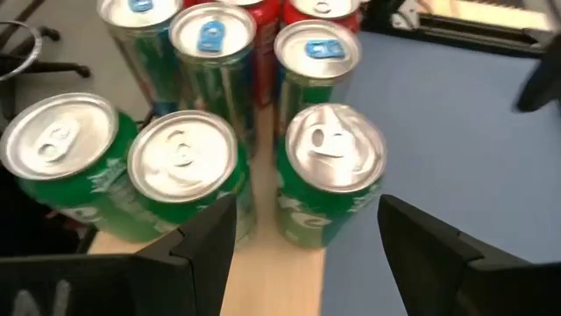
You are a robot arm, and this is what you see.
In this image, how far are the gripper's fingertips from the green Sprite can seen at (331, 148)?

45 millimeters.

